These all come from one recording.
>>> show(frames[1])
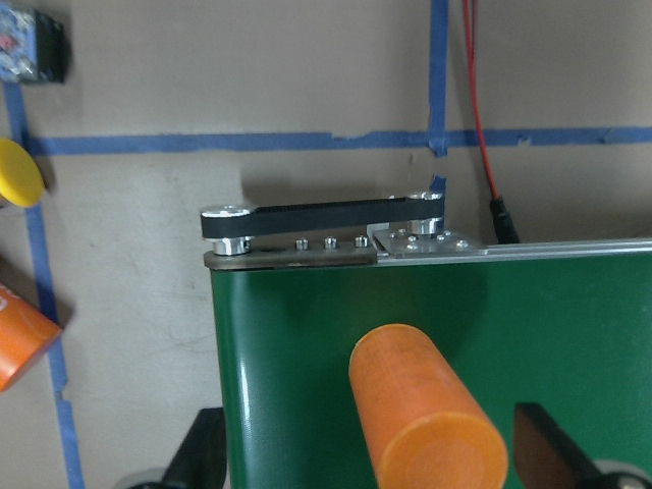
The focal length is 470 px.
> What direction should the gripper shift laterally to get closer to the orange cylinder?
right
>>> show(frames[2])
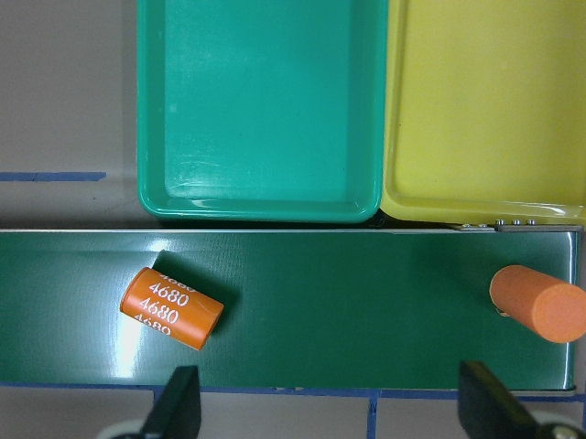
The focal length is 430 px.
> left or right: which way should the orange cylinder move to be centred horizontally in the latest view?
right
